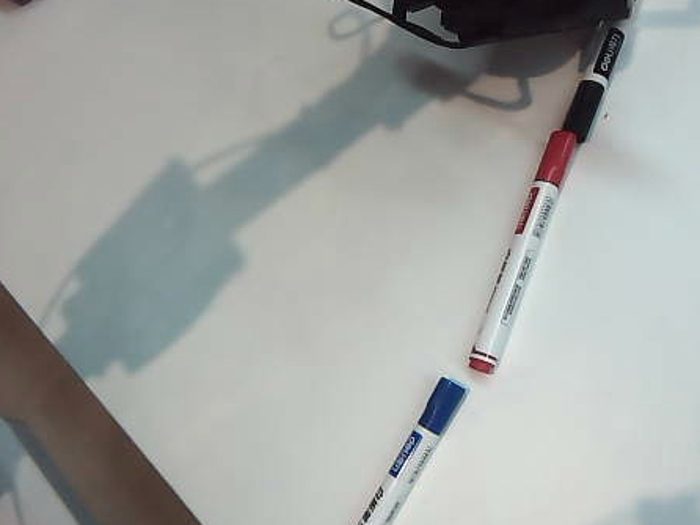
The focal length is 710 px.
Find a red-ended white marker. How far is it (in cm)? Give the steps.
Pixel: (509, 291)
Endpoints: (480, 371), (566, 131)
Size in the image = sqrt((566 - 480)^2 + (371 - 131)^2) = 255 px
Actual size: about 14.5 cm
Distance from the camera = focal length * actual size / size in the image = 710 * 14.5 / 255 = 40.4 cm
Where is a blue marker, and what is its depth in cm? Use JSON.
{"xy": [446, 398], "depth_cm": 40.5}
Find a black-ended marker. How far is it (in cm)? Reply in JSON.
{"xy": [589, 95], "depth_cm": 40.8}
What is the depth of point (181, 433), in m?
0.48
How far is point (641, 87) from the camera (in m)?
0.41
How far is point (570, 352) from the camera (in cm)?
39.9
